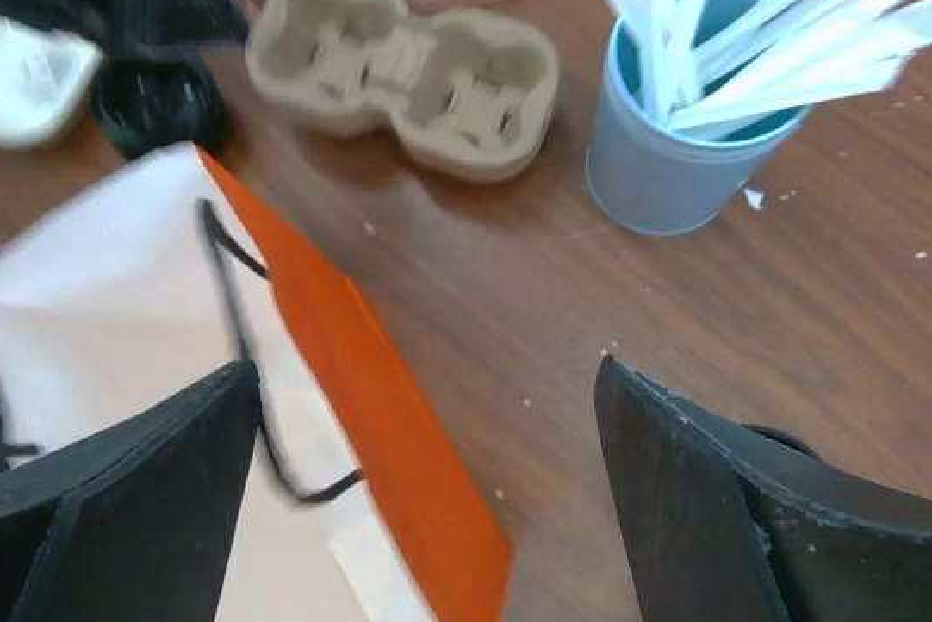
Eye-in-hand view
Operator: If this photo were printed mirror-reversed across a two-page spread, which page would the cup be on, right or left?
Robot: Left.
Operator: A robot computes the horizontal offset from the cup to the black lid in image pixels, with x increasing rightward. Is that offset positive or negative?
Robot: Negative.
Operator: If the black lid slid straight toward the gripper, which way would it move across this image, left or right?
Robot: Right.
